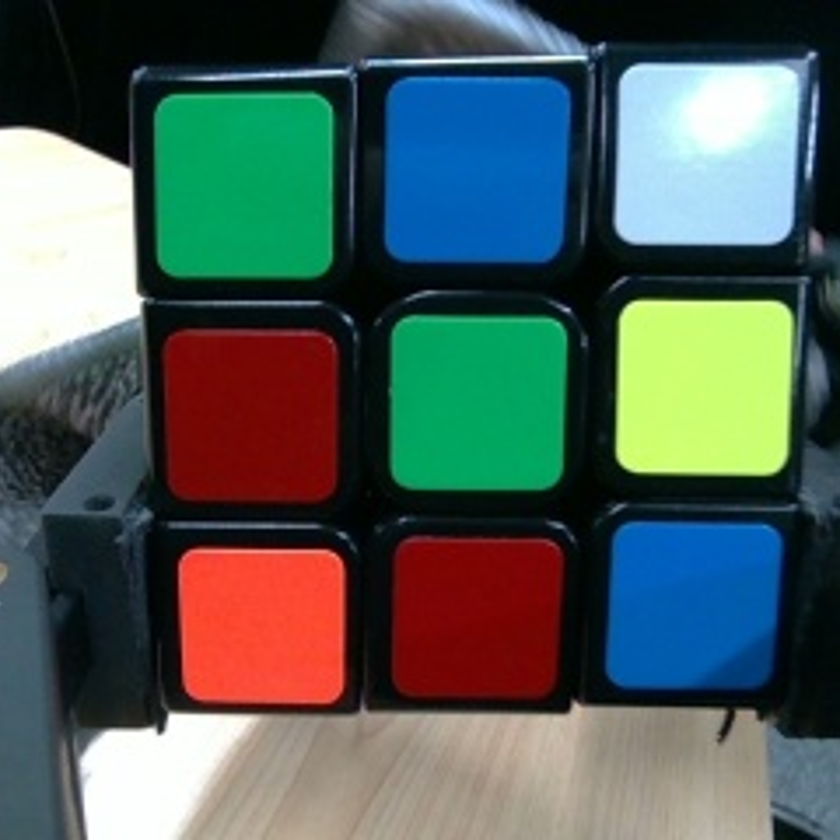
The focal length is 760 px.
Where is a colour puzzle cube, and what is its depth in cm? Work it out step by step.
Location: (474, 250)
Opposite edges: (148, 378), (799, 378)
Size in pixels = 799 − 148 = 651 px
Physical size ≈ 6.2 cm
Depth = focal length × physical size ÷ size in pixels = 760 × 6.2 ÷ 651 = 7.2 cm
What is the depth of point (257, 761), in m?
0.212
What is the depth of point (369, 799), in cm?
21.2
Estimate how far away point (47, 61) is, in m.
1.335
